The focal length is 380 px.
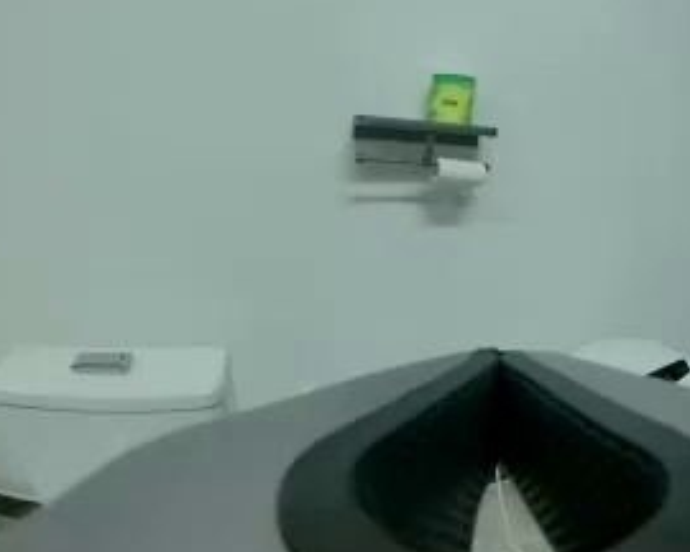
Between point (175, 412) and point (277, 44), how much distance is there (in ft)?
2.482

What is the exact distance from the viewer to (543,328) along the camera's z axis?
1019 millimetres

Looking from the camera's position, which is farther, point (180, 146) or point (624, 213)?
point (624, 213)

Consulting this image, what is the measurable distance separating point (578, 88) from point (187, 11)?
3.055 ft

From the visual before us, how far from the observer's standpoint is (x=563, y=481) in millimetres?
82

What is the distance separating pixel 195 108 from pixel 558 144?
0.842m

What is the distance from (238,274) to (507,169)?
0.657 metres

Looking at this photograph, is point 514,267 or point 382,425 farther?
point 514,267

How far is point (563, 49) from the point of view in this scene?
28.83 inches

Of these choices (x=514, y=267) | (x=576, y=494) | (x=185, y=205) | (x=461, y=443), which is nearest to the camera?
(x=576, y=494)

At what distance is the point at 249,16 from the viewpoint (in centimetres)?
69.3

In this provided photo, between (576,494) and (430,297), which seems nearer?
(576,494)

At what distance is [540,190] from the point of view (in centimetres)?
86.6

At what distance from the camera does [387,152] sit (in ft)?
2.650

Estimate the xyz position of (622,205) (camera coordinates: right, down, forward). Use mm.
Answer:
(785, -173, 903)

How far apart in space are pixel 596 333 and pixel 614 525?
1.230 meters

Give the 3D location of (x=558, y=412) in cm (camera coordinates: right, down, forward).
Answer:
(4.6, 3.4, 8.1)

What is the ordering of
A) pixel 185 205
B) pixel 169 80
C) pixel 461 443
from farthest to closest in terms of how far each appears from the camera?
pixel 185 205 → pixel 169 80 → pixel 461 443

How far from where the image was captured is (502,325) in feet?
3.276

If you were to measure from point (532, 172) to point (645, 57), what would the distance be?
1.728 ft

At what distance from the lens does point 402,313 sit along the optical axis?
3.124 ft

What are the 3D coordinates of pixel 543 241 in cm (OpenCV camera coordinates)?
(50.8, -7.4, 92.0)

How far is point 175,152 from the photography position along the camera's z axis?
78.6 centimetres
